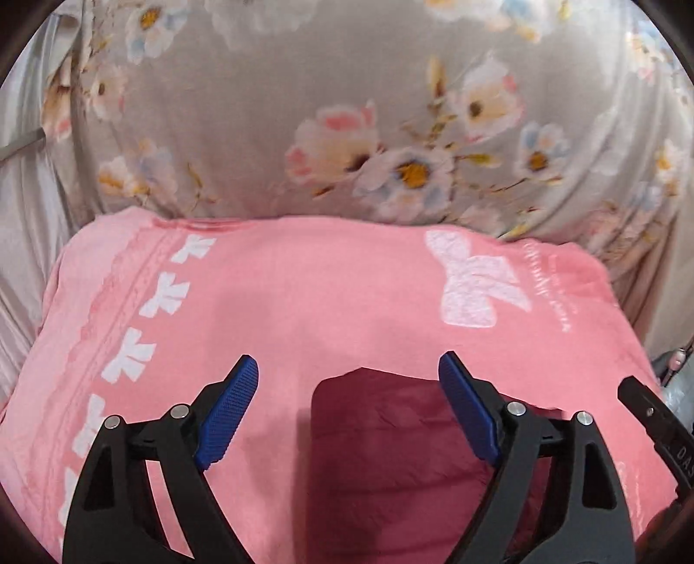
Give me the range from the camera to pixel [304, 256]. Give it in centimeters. 51.9 centimeters
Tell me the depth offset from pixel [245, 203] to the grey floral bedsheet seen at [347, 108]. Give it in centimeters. -17.0 centimeters
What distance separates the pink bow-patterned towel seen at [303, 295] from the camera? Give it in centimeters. 46.2 centimeters
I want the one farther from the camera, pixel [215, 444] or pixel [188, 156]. pixel [188, 156]
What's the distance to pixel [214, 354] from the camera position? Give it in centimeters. 37.2 centimeters
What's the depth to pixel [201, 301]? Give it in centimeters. 44.7 centimeters
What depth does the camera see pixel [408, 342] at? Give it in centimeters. 40.0 centimeters
